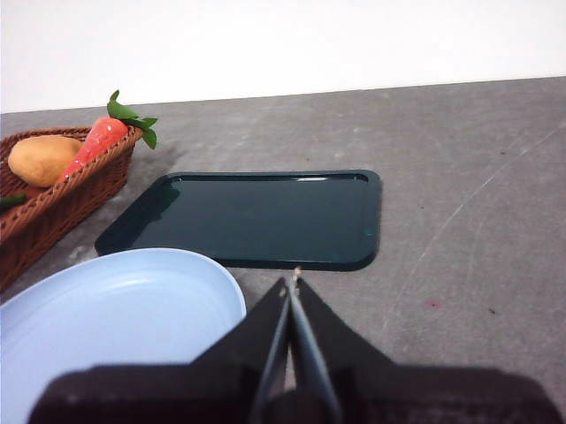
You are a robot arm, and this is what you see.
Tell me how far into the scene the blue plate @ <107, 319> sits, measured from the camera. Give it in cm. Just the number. 30.9
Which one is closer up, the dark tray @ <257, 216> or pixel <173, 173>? dark tray @ <257, 216>
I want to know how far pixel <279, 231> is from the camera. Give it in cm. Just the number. 37.0
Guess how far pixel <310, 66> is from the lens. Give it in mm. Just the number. 704
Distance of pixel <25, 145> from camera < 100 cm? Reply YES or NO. YES
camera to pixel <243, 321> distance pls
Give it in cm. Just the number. 9.7
